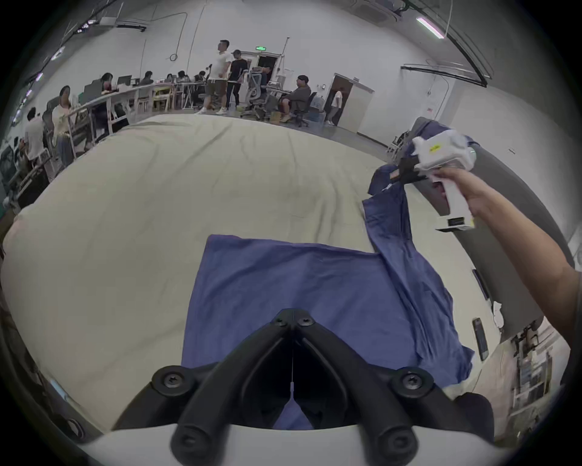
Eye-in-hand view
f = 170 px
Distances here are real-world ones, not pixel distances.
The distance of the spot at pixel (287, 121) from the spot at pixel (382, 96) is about 4912 millimeters.
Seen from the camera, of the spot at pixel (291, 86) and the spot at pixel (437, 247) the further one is the spot at pixel (291, 86).
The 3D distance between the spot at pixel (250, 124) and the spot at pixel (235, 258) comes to 961 millimeters.
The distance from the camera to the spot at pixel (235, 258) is 272 millimeters.
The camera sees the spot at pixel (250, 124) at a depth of 902 millimeters.
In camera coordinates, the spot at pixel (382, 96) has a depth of 4862 millimeters.
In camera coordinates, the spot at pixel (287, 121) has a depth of 3557 millimeters.
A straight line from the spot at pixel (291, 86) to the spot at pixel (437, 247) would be 6701 millimeters long.
